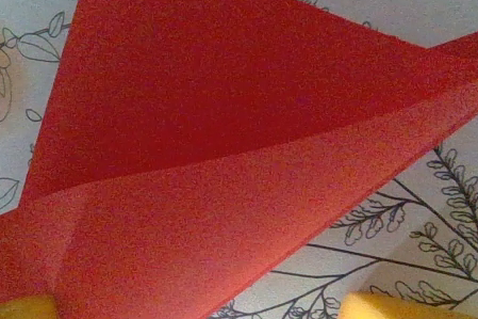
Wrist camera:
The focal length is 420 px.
1. Sideways, where's the red paper at pixel (225, 114) compared to the fingertips?
Right 0.004 m.
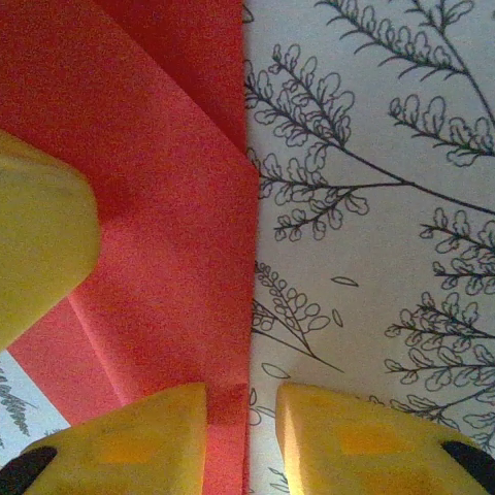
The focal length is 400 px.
2. Sideways, where's the red paper at pixel (54, 71) compared to the fingertips?
Left 0.037 m.
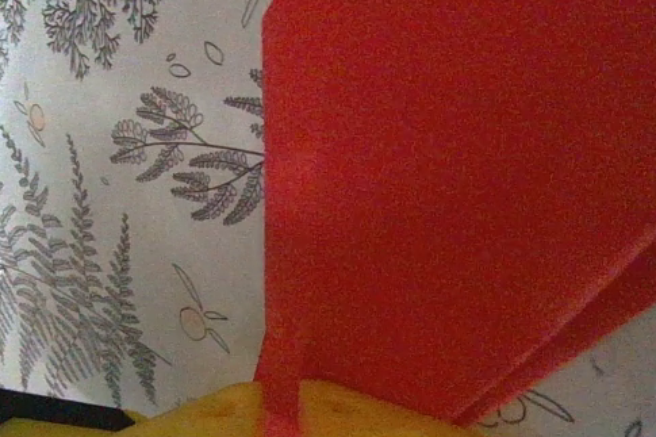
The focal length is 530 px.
3. Sideways, where's the flower-printed table cover at pixel (52, 171) compared to the fingertips?
Left 0.063 m.
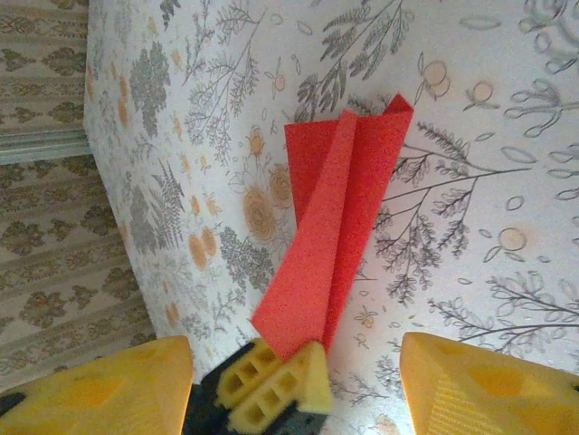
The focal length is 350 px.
4. Sideways, where's the paper at pixel (338, 190) compared to the fingertips?
Right 0.021 m.
